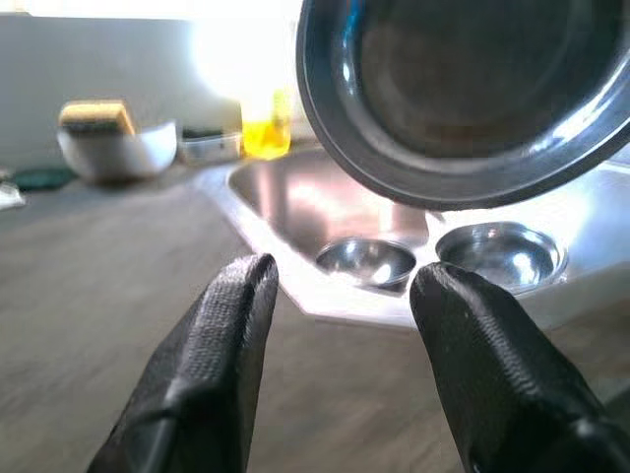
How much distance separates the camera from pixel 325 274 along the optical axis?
0.837ft

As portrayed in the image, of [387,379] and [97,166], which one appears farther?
[97,166]

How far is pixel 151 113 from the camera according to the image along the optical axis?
1.893 ft

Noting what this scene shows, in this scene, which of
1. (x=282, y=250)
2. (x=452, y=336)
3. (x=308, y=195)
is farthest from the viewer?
(x=308, y=195)

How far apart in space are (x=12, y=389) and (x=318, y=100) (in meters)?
0.202

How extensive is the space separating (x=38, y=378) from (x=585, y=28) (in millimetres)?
294

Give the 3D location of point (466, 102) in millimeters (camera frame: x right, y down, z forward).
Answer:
(78, -71, 211)

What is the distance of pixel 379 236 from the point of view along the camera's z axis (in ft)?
2.371

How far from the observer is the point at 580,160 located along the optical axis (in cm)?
16.5

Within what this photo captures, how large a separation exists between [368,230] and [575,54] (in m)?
0.540

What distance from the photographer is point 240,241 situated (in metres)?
0.314

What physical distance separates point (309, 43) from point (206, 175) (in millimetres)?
312

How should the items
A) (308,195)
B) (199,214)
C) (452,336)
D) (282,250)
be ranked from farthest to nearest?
(308,195), (199,214), (282,250), (452,336)

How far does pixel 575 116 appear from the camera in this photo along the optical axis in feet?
0.604

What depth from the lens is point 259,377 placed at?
3.16 inches

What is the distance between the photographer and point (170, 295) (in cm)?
24.3

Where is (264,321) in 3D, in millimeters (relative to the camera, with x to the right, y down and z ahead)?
(-11, 18, 83)

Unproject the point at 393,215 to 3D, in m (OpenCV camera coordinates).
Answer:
(0.135, -0.037, 0.725)

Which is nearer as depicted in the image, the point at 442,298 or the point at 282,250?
the point at 442,298

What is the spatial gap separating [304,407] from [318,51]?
188 millimetres

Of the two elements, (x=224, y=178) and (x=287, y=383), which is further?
(x=224, y=178)

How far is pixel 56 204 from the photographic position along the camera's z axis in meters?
0.420

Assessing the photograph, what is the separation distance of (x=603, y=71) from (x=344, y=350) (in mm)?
173
